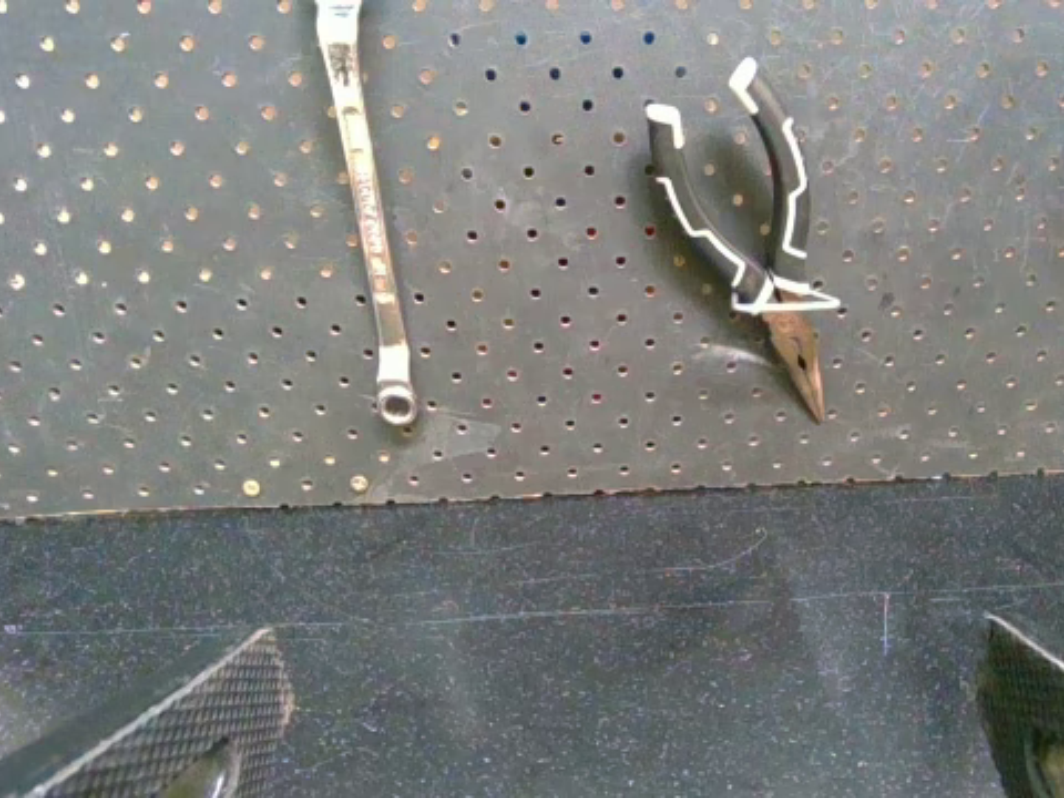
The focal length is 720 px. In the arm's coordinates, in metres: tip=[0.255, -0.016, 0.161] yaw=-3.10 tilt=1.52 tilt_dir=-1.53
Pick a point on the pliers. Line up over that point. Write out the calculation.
Pliers: at (790, 209)
Where the gripper would land: below the image
Error right in the image ≈ 0.059 m
Error up in the image ≈ 0.235 m
Image right, in the arm's axes = (cos(yaw), sin(yaw)) = (cos(-3.10), sin(-3.10)) = (-0.999, -0.042)
Image up, in the arm's axes = (-sin(yaw), cos(yaw)) = (0.042, -0.999)
Move = error right · image right + error up · image up = 0.059 · (-0.999, -0.042) + 0.235 · (0.042, -0.999) = (-0.049, -0.237) m
New position = tip + move = (0.255, -0.016) + (-0.049, -0.237) = (0.206, -0.253) m
Length of the move = √((-0.049)² + (-0.237)²) = 0.242 m
Lined up already (within 0.02 m)? 0.242 ≥ 0.02, so no
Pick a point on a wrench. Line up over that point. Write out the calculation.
Wrench: at (369, 211)
Where the gripper would land: below the image
Error right in the image ≈ -0.116 m
Error up in the image ≈ 0.225 m
Image right, in the arm's axes = (cos(yaw), sin(yaw)) = (cos(-3.10), sin(-3.10)) = (-0.999, -0.042)
Image up, in the arm's axes = (-sin(yaw), cos(yaw)) = (0.042, -0.999)
Move = error right · image right + error up · image up = -0.116 · (-0.999, -0.042) + 0.225 · (0.042, -0.999) = (0.125, -0.220) m
New position = tip + move = (0.255, -0.016) + (0.125, -0.220) = (0.380, -0.236) m
Length of the move = √(0.125² + (-0.220)²) = 0.253 m
Lined up already (within 0.02 m)? 0.253 ≥ 0.02, so no
